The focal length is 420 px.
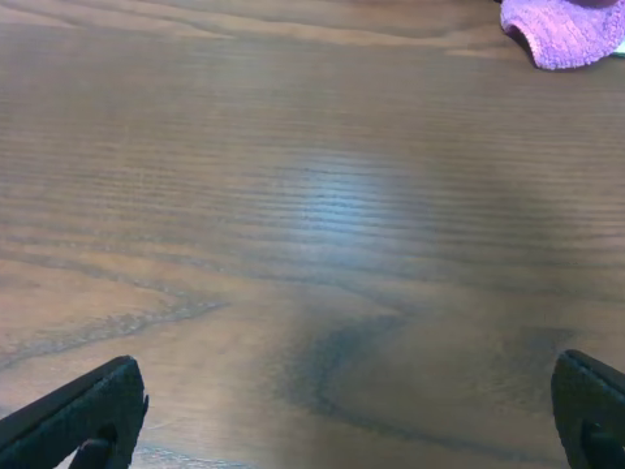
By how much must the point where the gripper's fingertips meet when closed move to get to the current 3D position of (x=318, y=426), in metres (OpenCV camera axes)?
(-0.003, 0.043, 0.076)

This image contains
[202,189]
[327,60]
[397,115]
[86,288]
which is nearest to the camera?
[86,288]

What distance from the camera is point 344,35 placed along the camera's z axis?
0.918ft

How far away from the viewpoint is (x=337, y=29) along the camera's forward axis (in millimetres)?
283

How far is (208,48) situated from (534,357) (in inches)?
10.17

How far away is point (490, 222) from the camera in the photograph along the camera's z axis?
211mm

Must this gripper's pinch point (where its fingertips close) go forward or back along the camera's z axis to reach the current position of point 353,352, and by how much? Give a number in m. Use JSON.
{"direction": "forward", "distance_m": 0.089}

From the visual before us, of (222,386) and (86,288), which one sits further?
(86,288)

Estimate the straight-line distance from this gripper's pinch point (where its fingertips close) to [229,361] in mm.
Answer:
100

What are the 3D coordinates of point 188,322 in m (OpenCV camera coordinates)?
(-0.055, 0.039, 0.192)

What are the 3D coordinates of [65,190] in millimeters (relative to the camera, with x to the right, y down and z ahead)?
(-128, -23, 227)

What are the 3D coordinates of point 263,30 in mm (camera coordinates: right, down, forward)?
(-32, -136, 284)

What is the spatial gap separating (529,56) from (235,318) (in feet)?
0.81

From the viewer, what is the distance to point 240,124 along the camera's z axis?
24.5 centimetres

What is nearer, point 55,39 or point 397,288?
point 397,288

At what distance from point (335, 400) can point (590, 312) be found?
125mm

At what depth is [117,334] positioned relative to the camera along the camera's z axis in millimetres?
191

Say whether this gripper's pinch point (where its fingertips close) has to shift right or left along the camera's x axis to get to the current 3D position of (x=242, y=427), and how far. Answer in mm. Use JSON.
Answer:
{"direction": "left", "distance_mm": 34}

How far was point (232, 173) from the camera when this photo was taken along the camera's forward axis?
0.23 m

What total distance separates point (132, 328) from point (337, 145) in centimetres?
13.9

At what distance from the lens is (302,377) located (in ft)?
0.59

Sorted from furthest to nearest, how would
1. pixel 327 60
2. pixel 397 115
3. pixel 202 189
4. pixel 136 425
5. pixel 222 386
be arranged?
1. pixel 327 60
2. pixel 397 115
3. pixel 202 189
4. pixel 222 386
5. pixel 136 425

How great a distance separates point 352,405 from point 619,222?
0.549ft

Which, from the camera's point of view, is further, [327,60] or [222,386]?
[327,60]

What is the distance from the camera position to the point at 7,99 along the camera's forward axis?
258mm

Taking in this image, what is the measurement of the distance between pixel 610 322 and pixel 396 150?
5.31 inches

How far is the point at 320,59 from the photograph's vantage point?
0.27 m
